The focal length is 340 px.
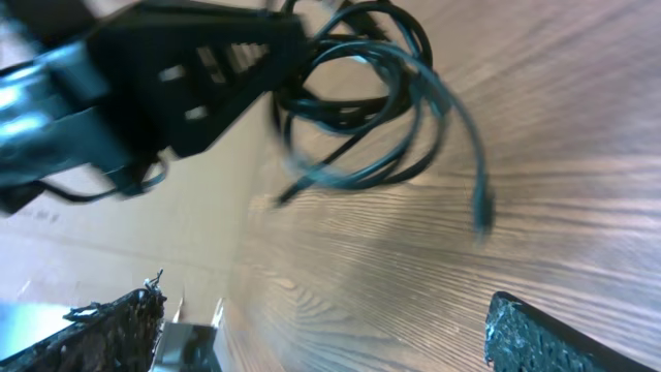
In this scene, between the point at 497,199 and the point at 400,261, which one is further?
the point at 400,261

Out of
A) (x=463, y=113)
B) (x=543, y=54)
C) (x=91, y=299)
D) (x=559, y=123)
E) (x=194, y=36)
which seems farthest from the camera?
(x=91, y=299)

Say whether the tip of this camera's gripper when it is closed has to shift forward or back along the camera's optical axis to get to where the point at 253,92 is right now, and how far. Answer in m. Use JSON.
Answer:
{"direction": "forward", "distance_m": 0.068}

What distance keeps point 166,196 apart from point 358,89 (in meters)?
0.608

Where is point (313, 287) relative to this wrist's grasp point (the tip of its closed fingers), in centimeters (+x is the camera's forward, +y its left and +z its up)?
(38.8, 2.0, -11.4)

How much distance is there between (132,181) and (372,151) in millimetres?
336

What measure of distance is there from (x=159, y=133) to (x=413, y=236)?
251 millimetres

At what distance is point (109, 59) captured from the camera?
13.0 centimetres

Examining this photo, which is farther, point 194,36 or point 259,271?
point 259,271

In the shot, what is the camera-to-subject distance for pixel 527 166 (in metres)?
0.248

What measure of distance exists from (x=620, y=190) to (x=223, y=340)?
0.841 metres

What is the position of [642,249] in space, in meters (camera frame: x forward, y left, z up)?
(0.178, -0.168, -0.035)

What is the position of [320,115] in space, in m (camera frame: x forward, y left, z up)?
(0.188, 0.004, 0.039)

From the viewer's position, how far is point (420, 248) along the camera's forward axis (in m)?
0.321

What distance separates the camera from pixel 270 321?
1.942ft

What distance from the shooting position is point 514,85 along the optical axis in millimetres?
278

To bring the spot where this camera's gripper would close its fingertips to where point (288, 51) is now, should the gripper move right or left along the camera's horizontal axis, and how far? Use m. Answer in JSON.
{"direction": "left", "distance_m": 0.018}

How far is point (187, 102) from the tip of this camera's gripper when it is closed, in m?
0.114

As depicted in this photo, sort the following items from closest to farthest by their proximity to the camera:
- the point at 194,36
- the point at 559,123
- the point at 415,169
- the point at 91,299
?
the point at 194,36, the point at 559,123, the point at 415,169, the point at 91,299

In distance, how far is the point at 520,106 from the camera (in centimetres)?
26.7

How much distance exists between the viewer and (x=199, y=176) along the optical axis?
3.009ft

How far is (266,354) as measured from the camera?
1.840 ft

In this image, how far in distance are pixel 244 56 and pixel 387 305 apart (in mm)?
275

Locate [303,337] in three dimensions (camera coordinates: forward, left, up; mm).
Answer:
(470, 35, -215)

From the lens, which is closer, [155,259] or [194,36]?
[194,36]

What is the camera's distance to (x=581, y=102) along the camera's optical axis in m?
0.226
